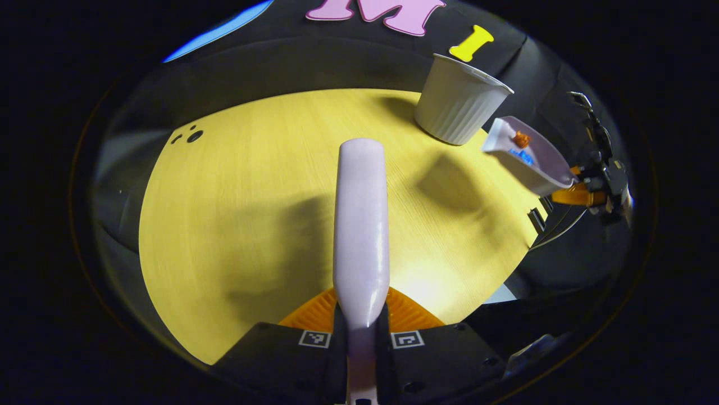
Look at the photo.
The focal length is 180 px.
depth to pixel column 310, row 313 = 9.5 cm
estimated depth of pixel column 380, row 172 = 13.4 cm
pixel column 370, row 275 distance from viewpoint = 10.5 cm
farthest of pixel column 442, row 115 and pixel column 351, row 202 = pixel column 442, row 115
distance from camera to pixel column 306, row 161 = 28.9 cm
